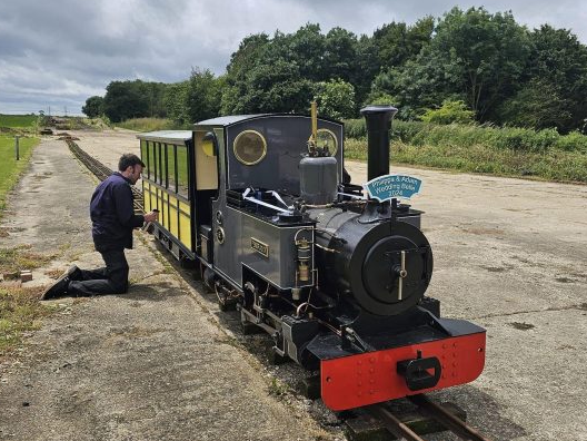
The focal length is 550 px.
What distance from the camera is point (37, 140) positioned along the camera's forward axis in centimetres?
5250

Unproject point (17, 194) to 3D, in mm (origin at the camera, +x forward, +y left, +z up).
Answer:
(17948, 9009, 851)

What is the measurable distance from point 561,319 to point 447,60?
4375cm

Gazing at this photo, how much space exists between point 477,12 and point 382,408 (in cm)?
4835

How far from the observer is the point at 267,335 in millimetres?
6325

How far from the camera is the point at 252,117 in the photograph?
6.10 metres

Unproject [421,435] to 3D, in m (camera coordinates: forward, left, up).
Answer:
(4.31, -1.00, -1.68)

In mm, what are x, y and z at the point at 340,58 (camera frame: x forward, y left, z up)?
(58850, -4985, 17094)

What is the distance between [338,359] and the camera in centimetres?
412

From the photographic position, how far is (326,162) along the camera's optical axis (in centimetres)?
522

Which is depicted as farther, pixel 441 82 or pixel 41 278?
pixel 441 82

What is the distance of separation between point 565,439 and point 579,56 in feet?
167

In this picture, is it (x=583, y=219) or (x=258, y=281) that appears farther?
(x=583, y=219)

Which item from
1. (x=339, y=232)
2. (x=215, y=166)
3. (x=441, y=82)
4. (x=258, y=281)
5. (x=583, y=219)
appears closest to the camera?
(x=339, y=232)

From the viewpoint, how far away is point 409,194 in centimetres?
449

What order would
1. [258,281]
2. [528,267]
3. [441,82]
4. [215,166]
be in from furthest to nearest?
1. [441,82]
2. [528,267]
3. [215,166]
4. [258,281]

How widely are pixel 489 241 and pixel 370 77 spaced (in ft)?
168

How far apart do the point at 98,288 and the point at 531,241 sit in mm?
8908

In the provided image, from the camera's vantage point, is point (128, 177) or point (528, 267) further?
point (528, 267)

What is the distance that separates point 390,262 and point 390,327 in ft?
2.31

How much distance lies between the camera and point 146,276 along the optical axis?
28.9ft

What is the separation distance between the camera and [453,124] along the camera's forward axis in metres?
34.3

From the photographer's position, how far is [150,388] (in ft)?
16.6
